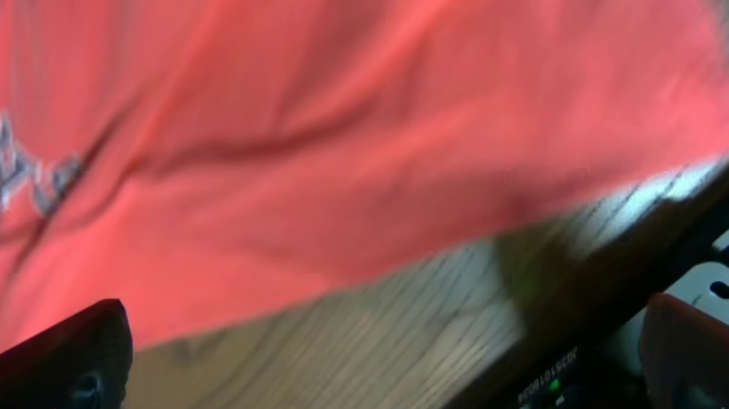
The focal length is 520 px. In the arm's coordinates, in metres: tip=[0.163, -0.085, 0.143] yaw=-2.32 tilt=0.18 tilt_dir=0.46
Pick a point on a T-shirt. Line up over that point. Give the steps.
T-shirt: pixel (309, 69)
Going straight down, the gripper lands at: (439, 105)
Gap right in the image: about -0.062 m
Gap up in the image: about 0.015 m
Image right, in the arm's axes = (cos(yaw), sin(yaw)) = (cos(-2.32), sin(-2.32)) = (-0.681, -0.732)
Image up, in the arm's axes = (-sin(yaw), cos(yaw)) = (0.732, -0.681)
Move = gap right * image right + gap up * image up = -0.062 * (-0.681, -0.732) + 0.015 * (0.732, -0.681) = (0.053, 0.035) m
New position = tip + move = (0.163, -0.085) + (0.053, 0.035) = (0.216, -0.050) m
Distance to move = sqrt(0.053^2 + 0.035^2) = 0.064 m
Lined up to begin with (within 0.02 m)? 0.064 >= 0.02, so no
